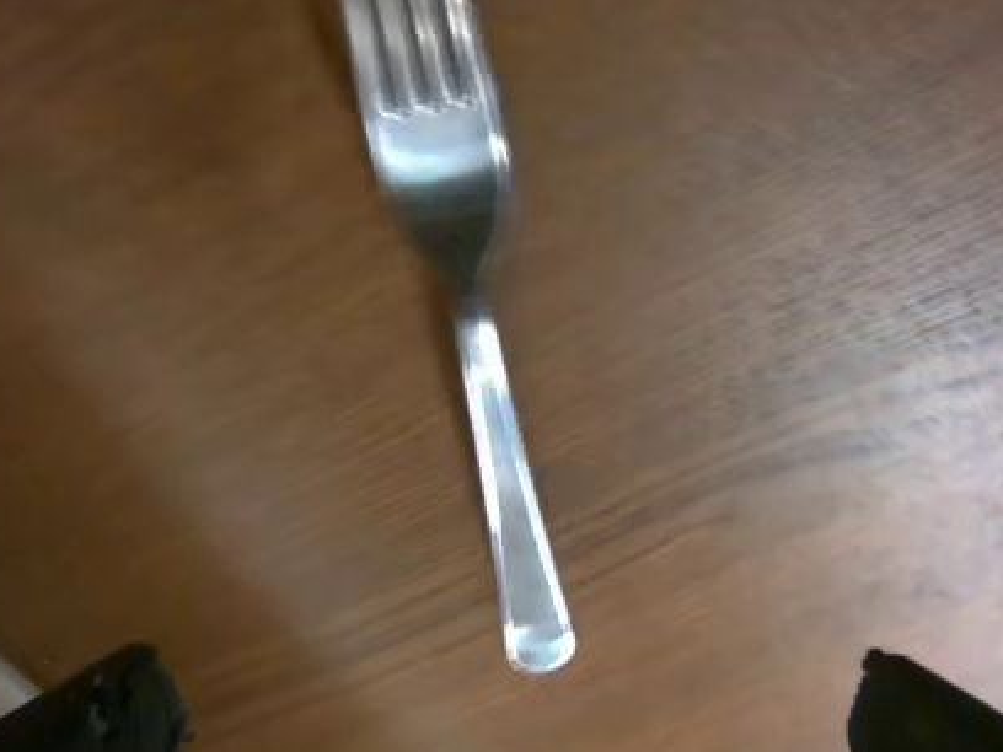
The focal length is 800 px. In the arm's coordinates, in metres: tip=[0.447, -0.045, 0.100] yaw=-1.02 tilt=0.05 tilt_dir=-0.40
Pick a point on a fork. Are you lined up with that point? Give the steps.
Fork: pixel (421, 62)
Where the gripper would land: (493, 371)
Offset right in the image ≈ -0.014 m
Offset up in the image ≈ 0.069 m
Image right, in the arm's axes = (cos(yaw), sin(yaw)) = (cos(-1.02), sin(-1.02)) = (0.523, -0.852)
Image up, in the arm's axes = (-sin(yaw), cos(yaw)) = (0.852, 0.523)
Move = offset right × image right + offset up × image up = -0.014 × (0.523, -0.852) + 0.069 × (0.852, 0.523) = (0.051, 0.048) m
Goal = tip + move = (0.447, -0.045) + (0.051, 0.048) = (0.498, 0.003) m
Distance to move = √(0.051² + 0.048²) = 0.070 m
Lined up (within 0.02 m)? 0.070 ≥ 0.02, so no
